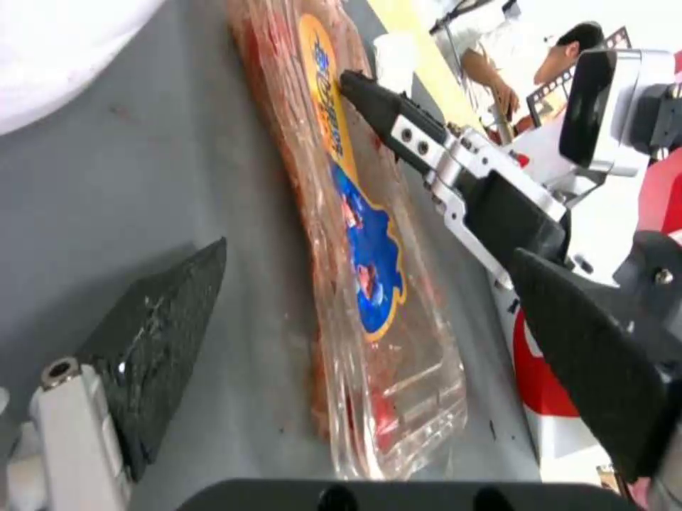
extra camera distance point (513, 445) compared to point (124, 206): 191 mm
point (288, 172) z-depth: 182 mm
farther from lens, point (298, 468) or point (44, 298): point (298, 468)
point (513, 445) to point (124, 206) dist: 328 mm
range point (610, 142) to point (288, 172): 154 mm
distance from camera to point (562, 371): 95 mm
point (610, 142) z-depth: 157 mm
